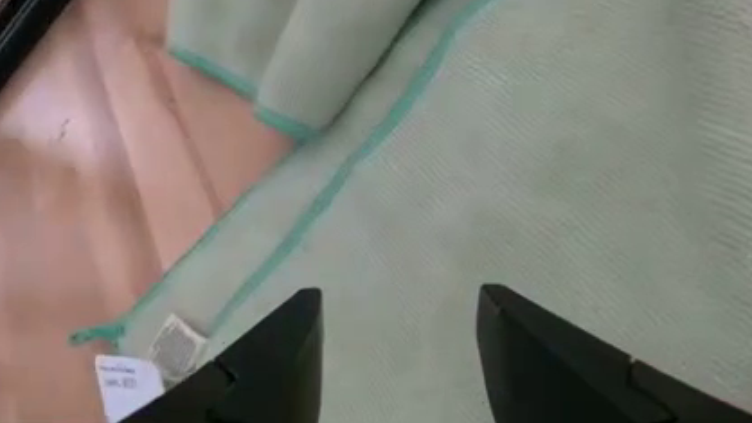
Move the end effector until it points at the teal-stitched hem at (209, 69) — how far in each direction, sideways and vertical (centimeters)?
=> Left: 8.2 cm, up: 1.7 cm.
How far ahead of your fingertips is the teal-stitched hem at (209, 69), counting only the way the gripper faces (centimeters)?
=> Around 22.0 cm.
